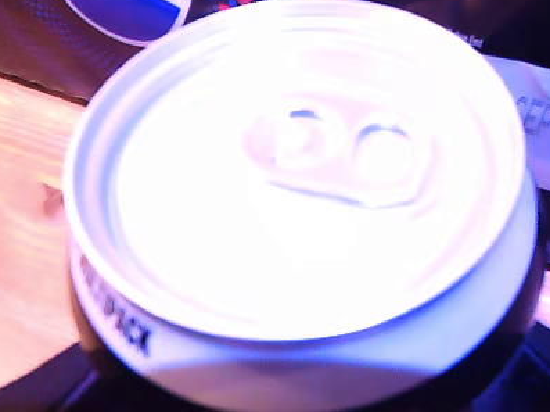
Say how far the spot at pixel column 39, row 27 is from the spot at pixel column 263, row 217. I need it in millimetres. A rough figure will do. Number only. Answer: 185
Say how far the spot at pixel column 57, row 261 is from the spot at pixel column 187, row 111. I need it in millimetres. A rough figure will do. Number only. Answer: 138
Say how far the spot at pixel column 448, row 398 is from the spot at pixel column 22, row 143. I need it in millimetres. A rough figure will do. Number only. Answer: 220
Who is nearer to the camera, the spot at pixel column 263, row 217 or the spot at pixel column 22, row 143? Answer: spot at pixel column 263, row 217
